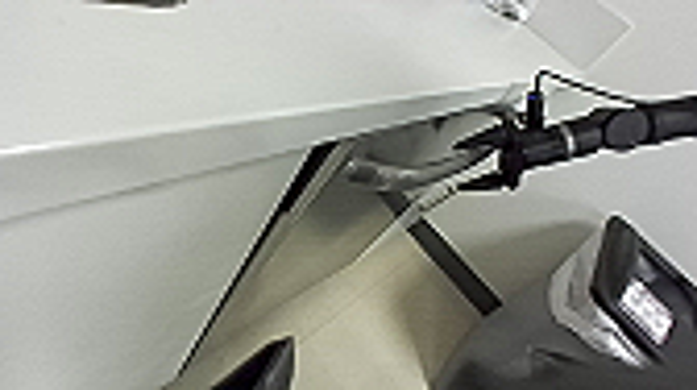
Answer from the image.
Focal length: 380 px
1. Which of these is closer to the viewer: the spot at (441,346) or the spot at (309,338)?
the spot at (309,338)
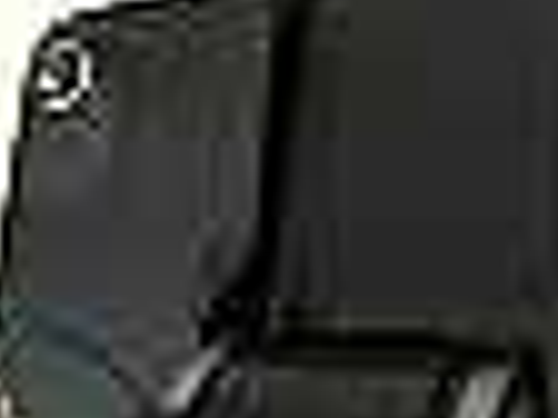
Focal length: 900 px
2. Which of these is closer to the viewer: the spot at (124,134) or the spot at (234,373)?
the spot at (234,373)
